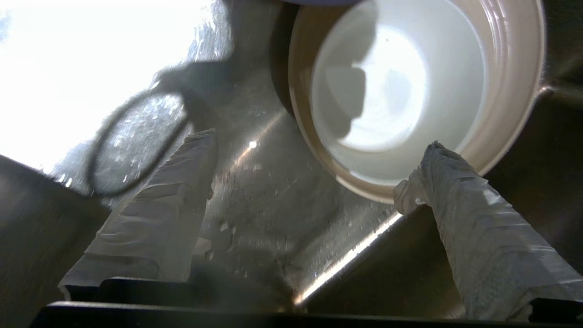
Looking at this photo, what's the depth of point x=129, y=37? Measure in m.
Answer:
0.174
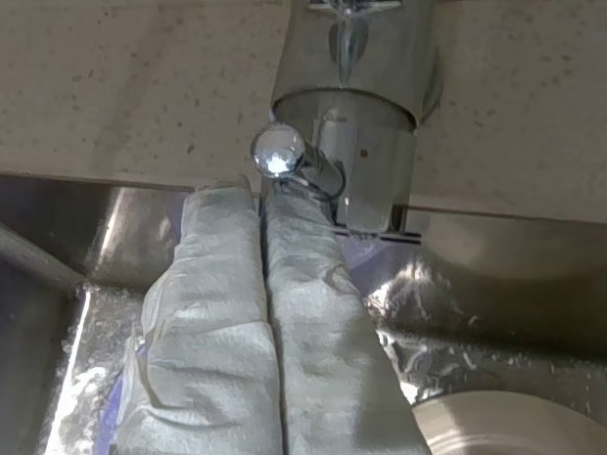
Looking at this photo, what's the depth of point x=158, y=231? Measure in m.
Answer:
0.340
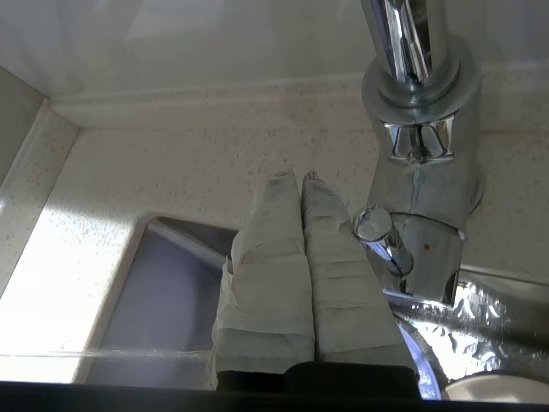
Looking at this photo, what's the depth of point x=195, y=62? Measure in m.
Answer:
0.287
